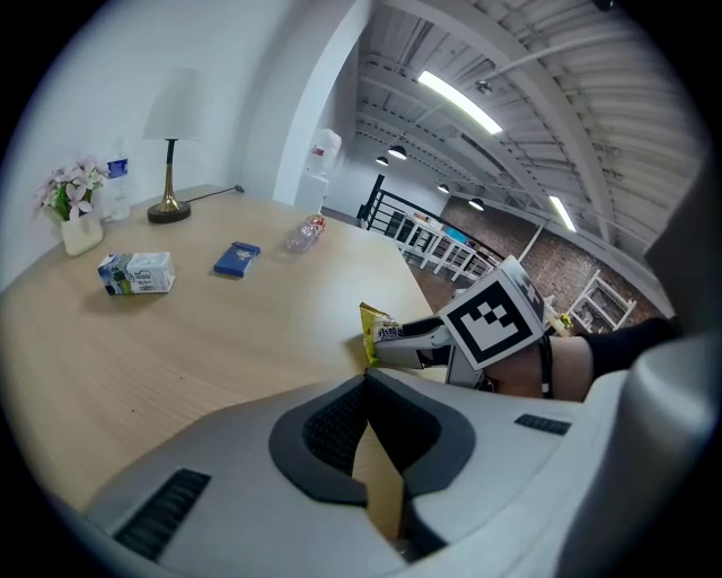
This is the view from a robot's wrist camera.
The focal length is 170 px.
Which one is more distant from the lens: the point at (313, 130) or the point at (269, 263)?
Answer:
The point at (313, 130), it's more distant.
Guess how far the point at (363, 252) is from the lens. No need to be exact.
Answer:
Looks like 22 inches.
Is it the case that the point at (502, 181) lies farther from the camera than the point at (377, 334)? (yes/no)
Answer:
Yes.
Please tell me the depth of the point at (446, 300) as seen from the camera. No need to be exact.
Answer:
Depth: 94 inches.
